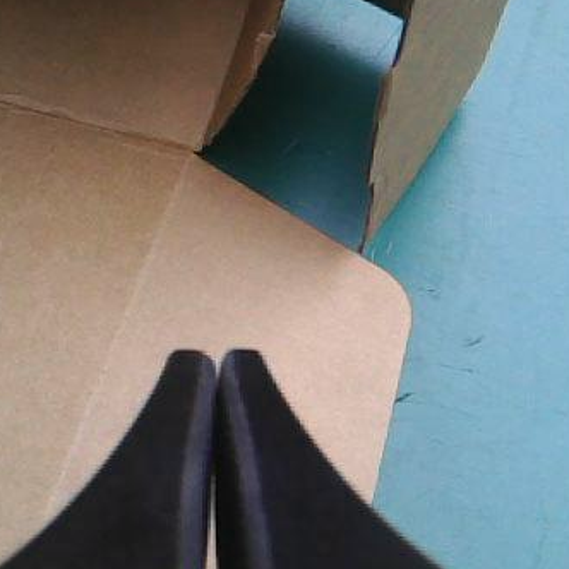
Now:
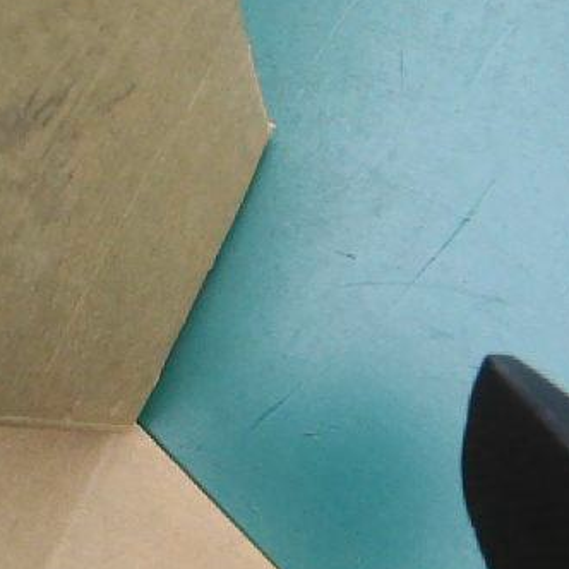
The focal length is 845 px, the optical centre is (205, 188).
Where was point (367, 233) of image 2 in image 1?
[341, 30]
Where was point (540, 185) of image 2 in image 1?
out of view
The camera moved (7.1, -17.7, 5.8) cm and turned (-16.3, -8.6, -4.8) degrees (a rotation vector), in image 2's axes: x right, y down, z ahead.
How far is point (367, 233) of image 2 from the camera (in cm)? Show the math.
Match in image 1: (341, 30)
Lens distortion: small
Without the rotation = (341, 30) rotated by (16.3, 8.6, 4.8) degrees = (523, -233)
Shift in y = -233 − 233 = -466 px
Pixels from centre = -233 − 188 = -421 px
Depth = (focal length × move down − pixels from centre × move ahead) ÷ shift = (845 × (-17.7) − (-421) × 5.8) ÷ (-466) = (-14956.5 − (-2441.8)) ÷ (-466) = -12514.7 ÷ (-466) = 26.9 cm
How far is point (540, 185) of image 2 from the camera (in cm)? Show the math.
Match in image 1: out of view, so can't triangulate
Depth ≈ 26.4 cm
